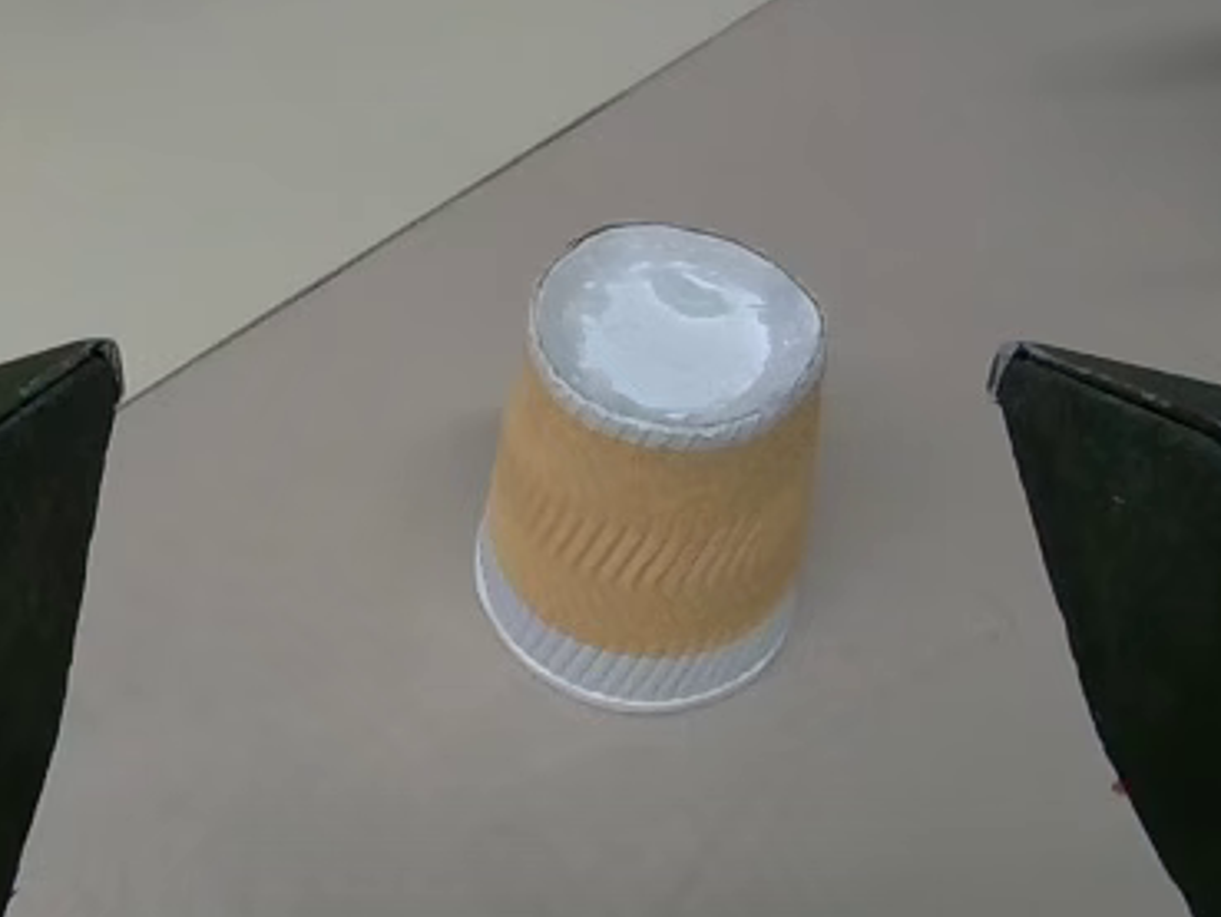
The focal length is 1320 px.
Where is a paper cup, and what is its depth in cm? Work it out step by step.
Location: (636, 557)
Endpoints: (502, 442), (808, 497)
Apparent span = sqrt((808 - 502)**2 + (497 - 442)**2) = 311 px
Physical span ~ 5.9 cm
Distance from the camera = focal length * physical span / apparent span = 1320 * 5.9 / 311 = 25.0 cm
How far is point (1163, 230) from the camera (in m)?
0.359
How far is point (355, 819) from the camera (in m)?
0.256
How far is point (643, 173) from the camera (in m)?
0.385
